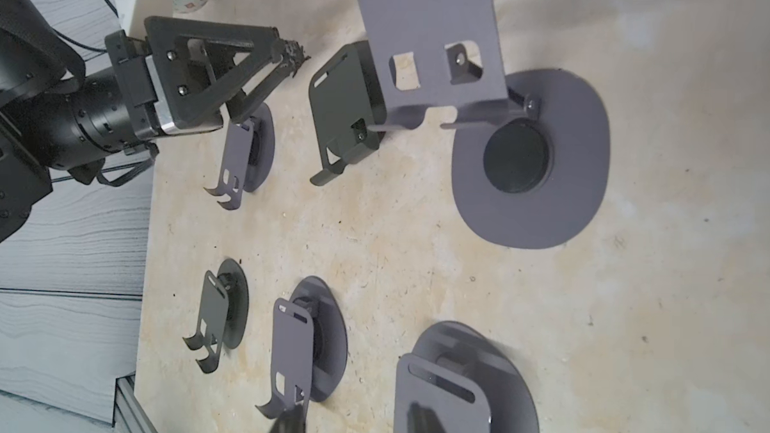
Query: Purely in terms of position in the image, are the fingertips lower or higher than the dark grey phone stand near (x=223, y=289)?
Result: Lower.
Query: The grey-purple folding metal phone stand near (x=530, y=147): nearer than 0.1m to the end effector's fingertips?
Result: No.
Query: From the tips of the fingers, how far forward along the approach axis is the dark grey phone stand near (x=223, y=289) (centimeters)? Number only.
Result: 26.8
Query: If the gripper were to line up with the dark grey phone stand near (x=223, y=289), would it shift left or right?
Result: left
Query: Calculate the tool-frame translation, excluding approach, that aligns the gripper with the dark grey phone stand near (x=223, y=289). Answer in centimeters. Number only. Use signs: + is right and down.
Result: -13.4, 19.6
